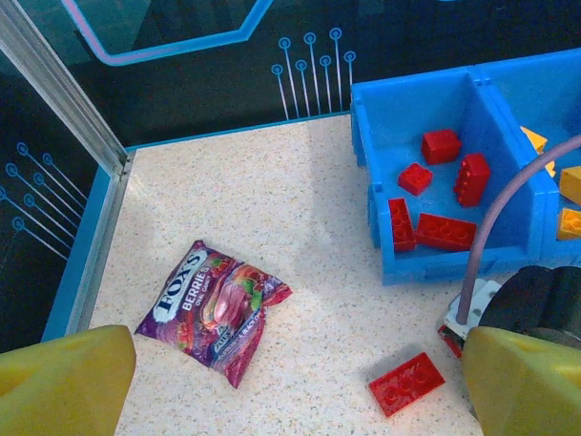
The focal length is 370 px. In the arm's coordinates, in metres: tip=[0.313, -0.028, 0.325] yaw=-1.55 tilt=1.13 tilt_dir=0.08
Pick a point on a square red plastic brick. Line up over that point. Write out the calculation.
Square red plastic brick: at (412, 380)
Spot straight below the gripper: below the picture
Error right in the picture ≈ 0.071 m
Error up in the picture ≈ 0.057 m
Picture right, in the arm's axes = (cos(yaw), sin(yaw)) = (cos(-1.55), sin(-1.55)) = (0.021, -1.000)
Picture up, in the arm's axes = (-sin(yaw), cos(yaw)) = (1.000, 0.021)
Move = error right · picture right + error up · picture up = 0.071 · (0.021, -1.000) + 0.057 · (1.000, 0.021) = (0.058, -0.070) m
Goal = tip + move = (0.313, -0.028) + (0.058, -0.070) = (0.371, -0.098) m
Distance to move = √(0.058² + (-0.070)²) = 0.091 m
Lined up to begin with (within 0.02 m)? 0.091 ≥ 0.02, so no
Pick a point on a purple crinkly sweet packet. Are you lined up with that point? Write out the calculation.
Purple crinkly sweet packet: at (211, 305)
Spot straight below the gripper: below the picture
Error right in the picture ≈ -0.133 m
Error up in the picture ≈ 0.136 m
Picture right, in the arm's axes = (cos(yaw), sin(yaw)) = (cos(-1.55), sin(-1.55)) = (0.021, -1.000)
Picture up, in the arm's axes = (-sin(yaw), cos(yaw)) = (1.000, 0.021)
Move = error right · picture right + error up · picture up = -0.133 · (0.021, -1.000) + 0.136 · (1.000, 0.021) = (0.133, 0.136) m
Goal = tip + move = (0.313, -0.028) + (0.133, 0.136) = (0.446, 0.108) m
Distance to move = √(0.133² + 0.136²) = 0.190 m
Lined up (within 0.02 m)? 0.190 ≥ 0.02, so no
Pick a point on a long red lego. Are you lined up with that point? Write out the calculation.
Long red lego: at (453, 235)
Spot straight below the gripper: below the picture
Error right in the picture ≈ 0.143 m
Error up in the picture ≈ 0.209 m
Picture right, in the arm's axes = (cos(yaw), sin(yaw)) = (cos(-1.55), sin(-1.55)) = (0.021, -1.000)
Picture up, in the arm's axes = (-sin(yaw), cos(yaw)) = (1.000, 0.021)
Move = error right · picture right + error up · picture up = 0.143 · (0.021, -1.000) + 0.209 · (1.000, 0.021) = (0.212, -0.139) m
Goal = tip + move = (0.313, -0.028) + (0.212, -0.139) = (0.525, -0.167) m
Distance to move = √(0.212² + (-0.139)²) = 0.254 m
Lined up (within 0.02 m)? 0.254 ≥ 0.02, so no
